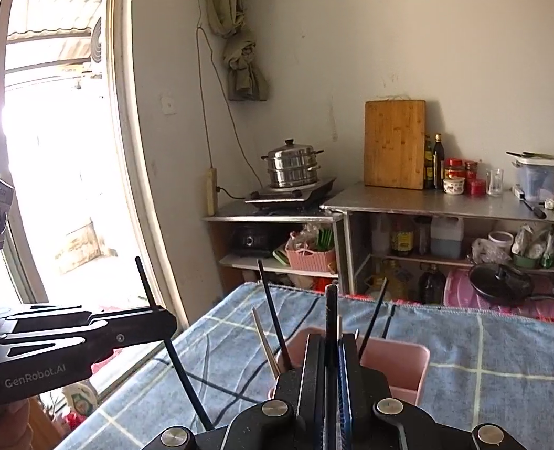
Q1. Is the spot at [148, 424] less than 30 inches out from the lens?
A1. Yes.

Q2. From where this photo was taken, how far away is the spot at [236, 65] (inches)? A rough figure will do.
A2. Roughly 66 inches.

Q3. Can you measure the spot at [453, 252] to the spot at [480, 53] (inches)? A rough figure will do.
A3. Roughly 39 inches.

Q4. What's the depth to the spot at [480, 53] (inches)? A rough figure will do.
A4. Roughly 45 inches.

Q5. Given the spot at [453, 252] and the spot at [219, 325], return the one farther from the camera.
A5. The spot at [453, 252].

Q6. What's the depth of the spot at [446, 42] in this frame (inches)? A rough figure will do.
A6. Roughly 48 inches.

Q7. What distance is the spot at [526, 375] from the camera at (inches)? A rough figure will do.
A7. Roughly 13 inches.

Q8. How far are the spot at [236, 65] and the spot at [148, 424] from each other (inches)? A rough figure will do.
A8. Roughly 69 inches.

